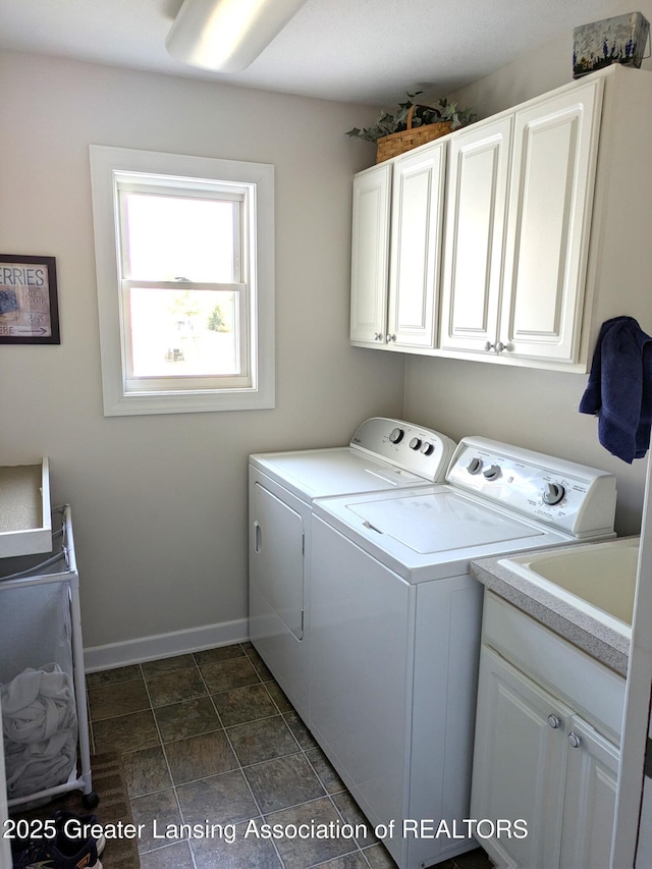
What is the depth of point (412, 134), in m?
2.48
